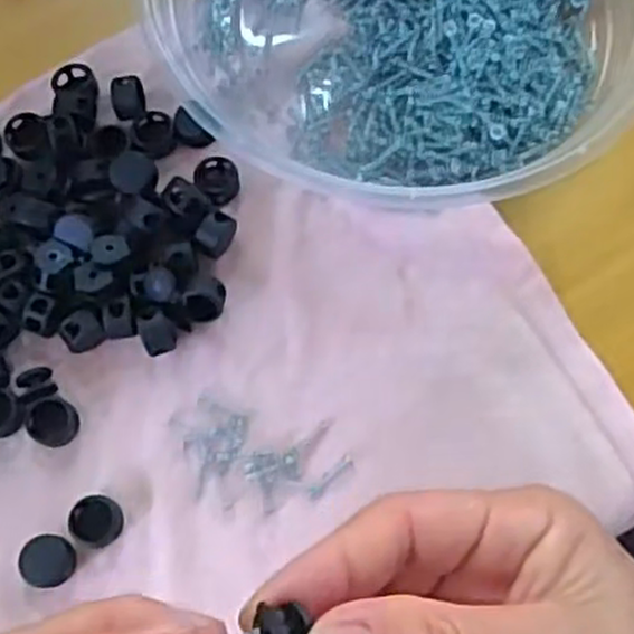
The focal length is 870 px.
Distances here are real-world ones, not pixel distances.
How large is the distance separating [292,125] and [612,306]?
0.142m

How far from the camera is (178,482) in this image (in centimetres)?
30.7

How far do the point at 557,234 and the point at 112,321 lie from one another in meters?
0.172

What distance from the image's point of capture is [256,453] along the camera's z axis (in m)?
0.310

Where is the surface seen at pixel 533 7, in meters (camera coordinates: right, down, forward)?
(0.087, -0.124, 0.342)

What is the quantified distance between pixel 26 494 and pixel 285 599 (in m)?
0.145

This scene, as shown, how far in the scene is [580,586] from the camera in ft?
0.698

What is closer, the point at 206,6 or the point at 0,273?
the point at 0,273

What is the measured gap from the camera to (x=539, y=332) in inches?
12.60

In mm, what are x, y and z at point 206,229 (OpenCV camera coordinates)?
(-41, -32, 319)

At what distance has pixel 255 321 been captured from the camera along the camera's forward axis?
1.064 ft

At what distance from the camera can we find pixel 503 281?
0.323m

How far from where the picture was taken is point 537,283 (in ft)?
1.061

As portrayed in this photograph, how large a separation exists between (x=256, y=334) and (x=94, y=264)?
6.4 centimetres

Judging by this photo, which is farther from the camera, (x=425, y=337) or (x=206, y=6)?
(x=206, y=6)

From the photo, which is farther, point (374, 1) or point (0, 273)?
point (374, 1)

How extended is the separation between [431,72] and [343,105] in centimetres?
3.6

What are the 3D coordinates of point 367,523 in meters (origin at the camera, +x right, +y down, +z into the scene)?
(0.012, 0.051, 0.216)

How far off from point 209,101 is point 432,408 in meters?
0.151

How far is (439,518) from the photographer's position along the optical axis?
220 millimetres

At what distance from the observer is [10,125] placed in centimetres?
34.1
